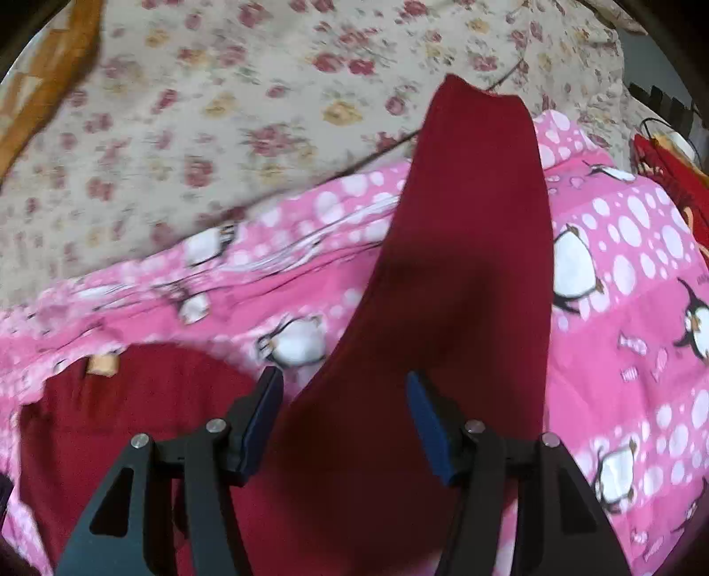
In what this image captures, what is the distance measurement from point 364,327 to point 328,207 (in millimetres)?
87

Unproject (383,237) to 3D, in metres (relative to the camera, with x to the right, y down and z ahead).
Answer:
(0.028, -0.044, 0.178)

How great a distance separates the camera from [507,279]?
0.129 metres

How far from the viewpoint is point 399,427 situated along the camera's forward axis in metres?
0.118

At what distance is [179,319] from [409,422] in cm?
19.1

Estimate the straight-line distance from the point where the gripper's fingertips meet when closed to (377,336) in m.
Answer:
0.029

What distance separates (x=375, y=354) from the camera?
0.456 feet

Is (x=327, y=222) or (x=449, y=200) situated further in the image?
(x=327, y=222)

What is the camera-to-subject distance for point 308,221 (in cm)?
18.1

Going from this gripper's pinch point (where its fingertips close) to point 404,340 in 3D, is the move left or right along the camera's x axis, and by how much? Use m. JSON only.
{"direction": "right", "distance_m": 0.031}

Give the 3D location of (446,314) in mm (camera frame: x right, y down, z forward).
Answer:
(55, 6, 136)

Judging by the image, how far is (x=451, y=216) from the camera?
0.145m

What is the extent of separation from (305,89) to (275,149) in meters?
0.058

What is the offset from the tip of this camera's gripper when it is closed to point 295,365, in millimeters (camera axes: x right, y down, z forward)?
(-30, 2, 33)

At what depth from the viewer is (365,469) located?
110 mm

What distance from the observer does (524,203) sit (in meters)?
0.132

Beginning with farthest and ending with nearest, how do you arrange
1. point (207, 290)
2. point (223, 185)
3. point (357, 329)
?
point (207, 290) > point (223, 185) > point (357, 329)

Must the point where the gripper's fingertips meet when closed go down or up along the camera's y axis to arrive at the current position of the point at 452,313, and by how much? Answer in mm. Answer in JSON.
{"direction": "up", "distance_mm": 31}

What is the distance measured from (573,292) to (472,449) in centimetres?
11.6

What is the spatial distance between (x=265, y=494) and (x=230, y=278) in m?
0.152

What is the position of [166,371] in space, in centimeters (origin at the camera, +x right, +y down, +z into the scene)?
(-12.6, 4.9, 16.2)

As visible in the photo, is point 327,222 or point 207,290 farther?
point 207,290

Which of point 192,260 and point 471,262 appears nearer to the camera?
point 471,262

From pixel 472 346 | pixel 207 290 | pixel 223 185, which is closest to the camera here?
pixel 472 346

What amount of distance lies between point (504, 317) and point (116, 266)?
0.974ft

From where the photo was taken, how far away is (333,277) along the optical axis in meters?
0.188

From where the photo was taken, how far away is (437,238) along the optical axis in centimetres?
14.7
